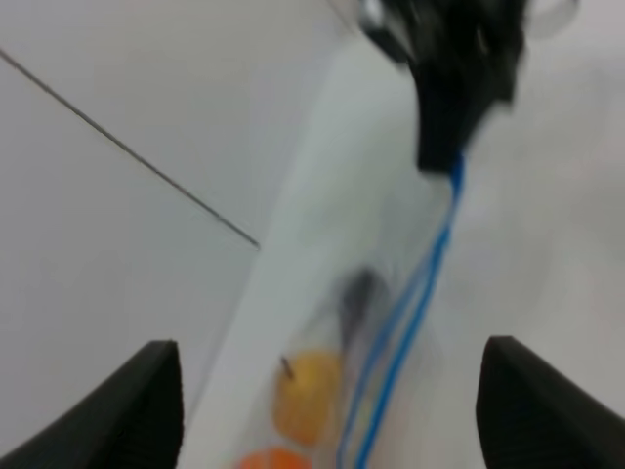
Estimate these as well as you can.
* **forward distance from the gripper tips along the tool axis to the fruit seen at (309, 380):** 273 mm.
